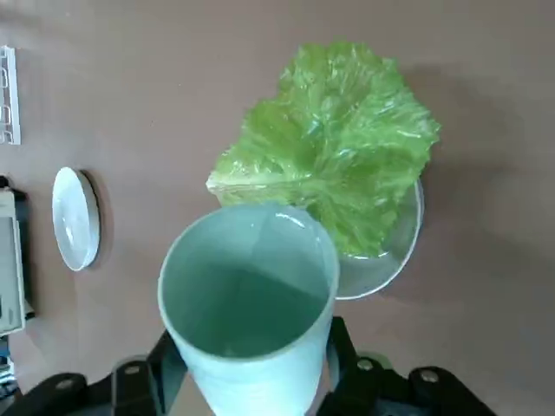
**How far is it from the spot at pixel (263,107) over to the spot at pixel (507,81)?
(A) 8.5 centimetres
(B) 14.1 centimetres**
(B) 14.1 centimetres

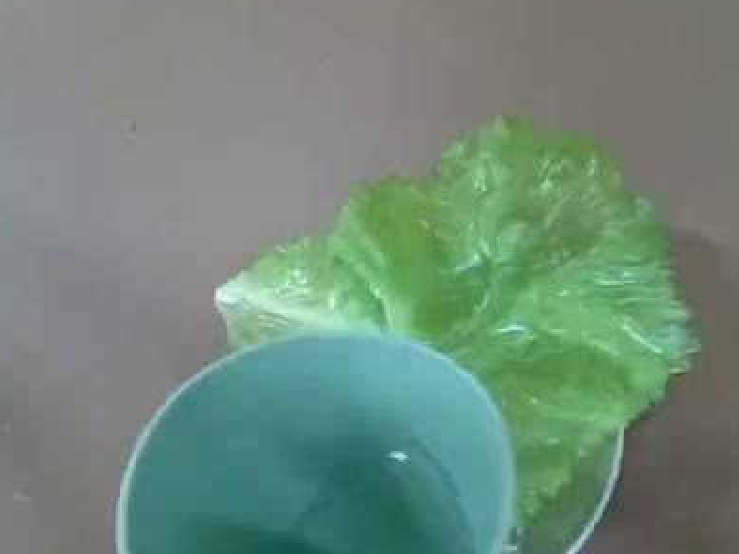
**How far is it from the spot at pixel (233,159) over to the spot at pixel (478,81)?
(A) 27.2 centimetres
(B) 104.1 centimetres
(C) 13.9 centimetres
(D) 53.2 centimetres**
(C) 13.9 centimetres

